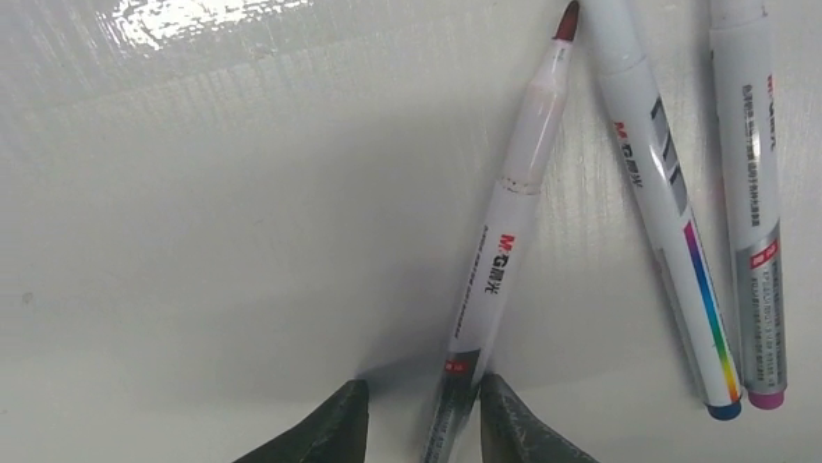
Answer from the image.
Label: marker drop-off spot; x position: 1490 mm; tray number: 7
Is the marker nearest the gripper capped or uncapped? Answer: Uncapped, with its tip exposed.
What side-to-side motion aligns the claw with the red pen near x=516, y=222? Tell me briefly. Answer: It's 2.3 centimeters right.
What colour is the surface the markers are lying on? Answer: The surface is a pale greyish white.
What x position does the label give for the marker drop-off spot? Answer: 1490 mm
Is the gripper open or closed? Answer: The gripper is open, with a gap between its two dark fingers.
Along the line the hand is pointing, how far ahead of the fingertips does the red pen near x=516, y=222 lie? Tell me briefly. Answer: About 1.3 centimeters.
